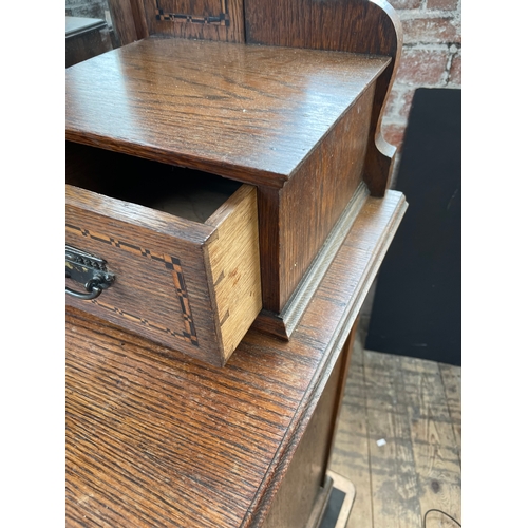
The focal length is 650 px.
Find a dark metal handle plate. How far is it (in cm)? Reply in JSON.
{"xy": [87, 272], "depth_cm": 56.6}
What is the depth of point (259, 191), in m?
0.529
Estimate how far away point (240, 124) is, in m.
0.550
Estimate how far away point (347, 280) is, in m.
0.671
